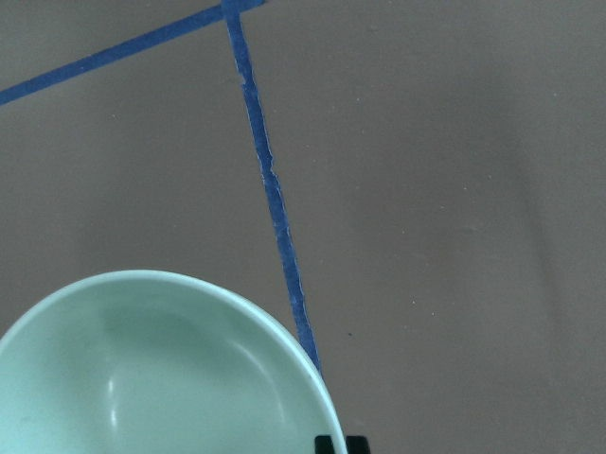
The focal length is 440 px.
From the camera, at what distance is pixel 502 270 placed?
243mm

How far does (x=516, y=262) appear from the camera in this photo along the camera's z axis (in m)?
0.241

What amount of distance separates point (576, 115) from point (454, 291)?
11.3 centimetres

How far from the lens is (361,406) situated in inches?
10.54

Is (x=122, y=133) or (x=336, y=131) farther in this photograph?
(x=122, y=133)

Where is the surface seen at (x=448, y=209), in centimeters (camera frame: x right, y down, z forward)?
(8.2, -0.9, 24.8)

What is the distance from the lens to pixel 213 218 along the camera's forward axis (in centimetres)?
28.5

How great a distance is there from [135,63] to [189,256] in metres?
0.134

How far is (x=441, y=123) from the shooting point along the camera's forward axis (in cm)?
24.6

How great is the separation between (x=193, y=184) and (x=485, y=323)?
0.646ft

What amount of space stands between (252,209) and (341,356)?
0.107 metres

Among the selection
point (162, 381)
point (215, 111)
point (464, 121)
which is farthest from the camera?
point (215, 111)

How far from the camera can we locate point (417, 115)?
0.817 ft

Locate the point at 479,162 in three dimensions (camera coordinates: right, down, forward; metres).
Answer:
(0.097, -0.035, 0.242)

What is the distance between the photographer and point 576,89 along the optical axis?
0.748 feet

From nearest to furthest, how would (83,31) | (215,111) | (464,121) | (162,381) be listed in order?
(162,381), (464,121), (215,111), (83,31)

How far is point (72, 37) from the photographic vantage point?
304 mm

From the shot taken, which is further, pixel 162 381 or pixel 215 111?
pixel 215 111

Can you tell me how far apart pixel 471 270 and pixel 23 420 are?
0.738ft

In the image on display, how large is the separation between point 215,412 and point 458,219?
16.2cm

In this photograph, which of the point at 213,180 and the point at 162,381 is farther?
the point at 213,180

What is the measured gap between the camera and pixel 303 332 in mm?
274

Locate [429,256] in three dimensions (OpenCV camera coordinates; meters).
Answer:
(0.072, 0.018, 0.252)
